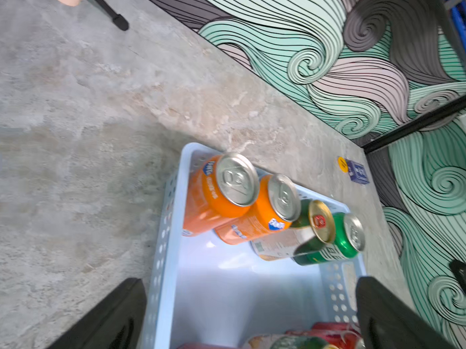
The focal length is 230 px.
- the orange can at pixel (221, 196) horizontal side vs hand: left
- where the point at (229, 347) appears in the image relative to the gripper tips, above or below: below
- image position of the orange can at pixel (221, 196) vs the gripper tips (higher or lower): higher
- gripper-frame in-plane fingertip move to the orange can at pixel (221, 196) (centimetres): 2.6 left and 3.4 down
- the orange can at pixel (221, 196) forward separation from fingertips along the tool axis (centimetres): 11.0
